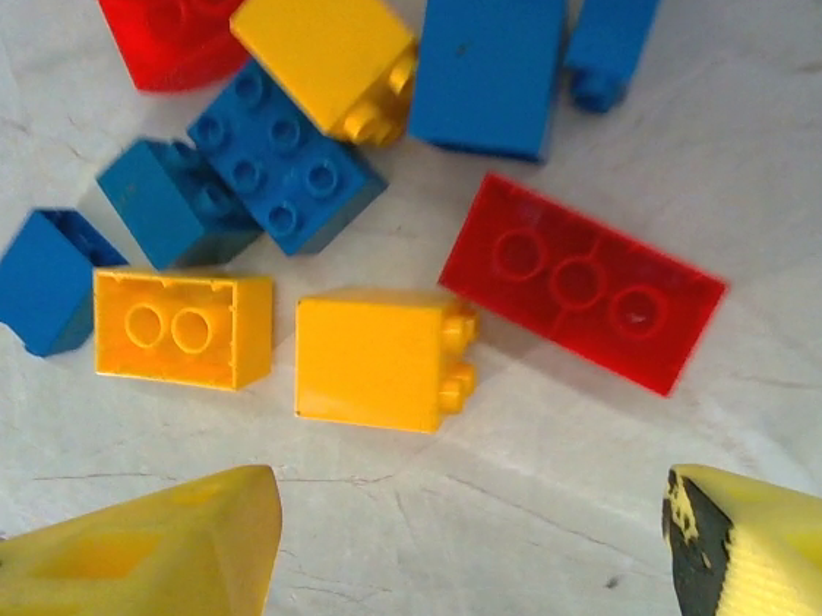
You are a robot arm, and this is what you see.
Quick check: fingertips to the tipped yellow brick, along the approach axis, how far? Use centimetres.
5.2 cm
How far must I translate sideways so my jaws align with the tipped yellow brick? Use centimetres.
2.1 cm left
